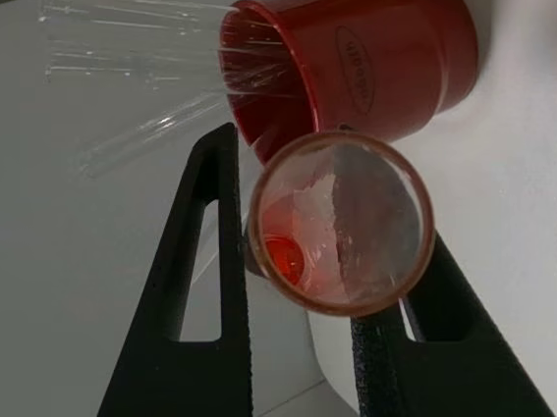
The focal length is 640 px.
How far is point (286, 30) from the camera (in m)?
0.239
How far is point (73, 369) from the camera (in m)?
0.491
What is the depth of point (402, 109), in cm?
26.0
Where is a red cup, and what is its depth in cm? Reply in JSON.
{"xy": [377, 29], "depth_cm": 25.0}
